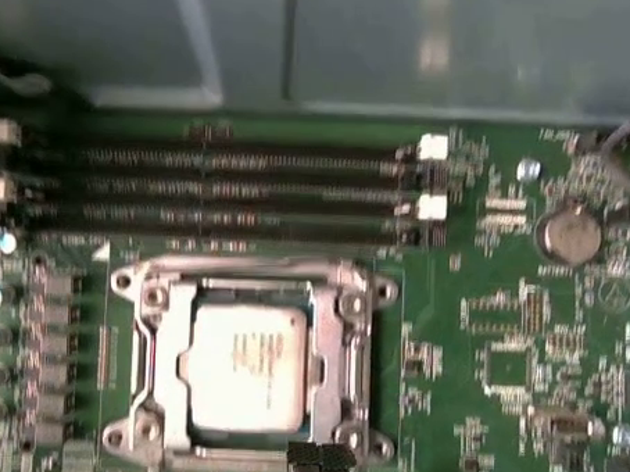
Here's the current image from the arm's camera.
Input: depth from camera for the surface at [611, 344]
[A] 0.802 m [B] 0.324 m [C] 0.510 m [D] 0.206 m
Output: [D]
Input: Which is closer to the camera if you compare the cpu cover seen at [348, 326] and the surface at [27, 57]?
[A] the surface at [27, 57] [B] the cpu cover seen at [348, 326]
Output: [A]
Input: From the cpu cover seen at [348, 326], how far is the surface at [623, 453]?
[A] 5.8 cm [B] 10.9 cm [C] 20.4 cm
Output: [B]
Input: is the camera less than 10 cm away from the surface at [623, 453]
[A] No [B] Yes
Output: [A]
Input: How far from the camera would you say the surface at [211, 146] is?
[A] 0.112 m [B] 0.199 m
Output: [B]
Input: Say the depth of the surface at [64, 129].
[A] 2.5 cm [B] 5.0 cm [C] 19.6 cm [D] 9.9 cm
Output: [C]
